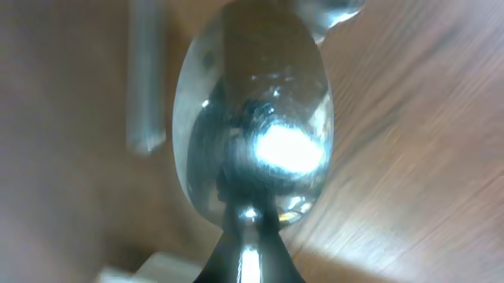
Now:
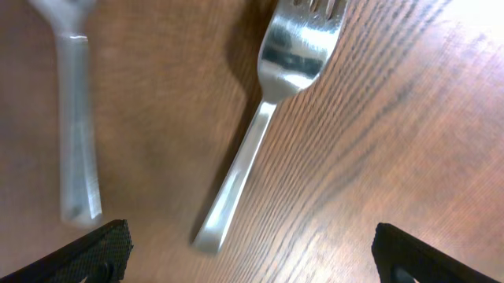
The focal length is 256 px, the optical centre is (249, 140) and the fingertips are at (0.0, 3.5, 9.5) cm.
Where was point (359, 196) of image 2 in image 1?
[387, 151]
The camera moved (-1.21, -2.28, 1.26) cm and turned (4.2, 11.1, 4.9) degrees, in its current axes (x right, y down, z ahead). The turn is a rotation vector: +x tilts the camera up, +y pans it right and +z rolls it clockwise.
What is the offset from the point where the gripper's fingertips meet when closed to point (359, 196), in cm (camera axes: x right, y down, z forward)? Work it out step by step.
In image 1: (387, 151)
Lens distortion: small
With the camera's turn undone = (387, 151) rotated by (-4.2, -11.1, -4.9) degrees = (330, 159)
Shift in y = 159 - 196 = -37 px
Pixels from centre = 159 - 140 = 19 px
Depth = (focal length * move down - pixels from centre * move ahead) / shift = (256 * (-2.28) - 19 * 1.26) / (-37) = (-583.68 - 23.94) / (-37) = -607.62 / (-37) = 16.4 cm
Right of the camera = (x - centre x) * depth / focal length = (359 - 249) * 16.4 / 256 = 7.0 cm
Down from the camera = (y - centre y) * depth / focal length = (196 - 140) * 16.4 / 256 = 3.6 cm
From the fingertips = (right, down, depth) - fingertips = (7.0, 3.6, 16.4) - (0.0, 3.5, 9.5) = (7.0, 0.1, 6.9) cm
Between the fingers? no
